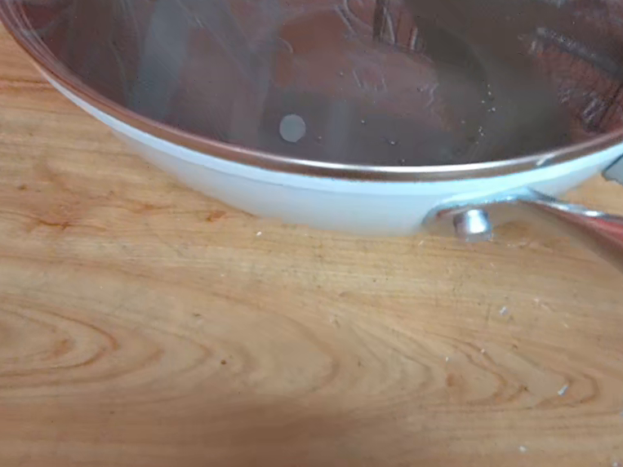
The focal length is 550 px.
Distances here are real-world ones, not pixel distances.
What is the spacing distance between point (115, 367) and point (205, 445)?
4.7 centimetres

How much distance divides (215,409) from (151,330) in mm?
43

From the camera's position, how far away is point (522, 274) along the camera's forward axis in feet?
0.764

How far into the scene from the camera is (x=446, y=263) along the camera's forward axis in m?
0.239

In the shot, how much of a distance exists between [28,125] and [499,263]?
0.808 ft

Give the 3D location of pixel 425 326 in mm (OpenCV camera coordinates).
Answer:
(48, 35, 221)

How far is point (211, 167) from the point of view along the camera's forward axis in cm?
16.2

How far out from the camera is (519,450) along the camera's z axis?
190 mm

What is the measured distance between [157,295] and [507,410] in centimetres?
14.6

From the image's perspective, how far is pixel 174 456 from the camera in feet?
0.648

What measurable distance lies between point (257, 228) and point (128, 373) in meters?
0.078

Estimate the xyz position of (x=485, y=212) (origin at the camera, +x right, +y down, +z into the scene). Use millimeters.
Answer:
(55, -6, 166)

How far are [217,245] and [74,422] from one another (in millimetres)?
84

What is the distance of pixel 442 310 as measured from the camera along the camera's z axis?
0.225 meters

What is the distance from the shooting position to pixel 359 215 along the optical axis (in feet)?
0.564

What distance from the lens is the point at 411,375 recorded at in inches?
8.25

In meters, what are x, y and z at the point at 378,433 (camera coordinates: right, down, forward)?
(0.025, 0.067, 0.197)

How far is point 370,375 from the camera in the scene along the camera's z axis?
211mm
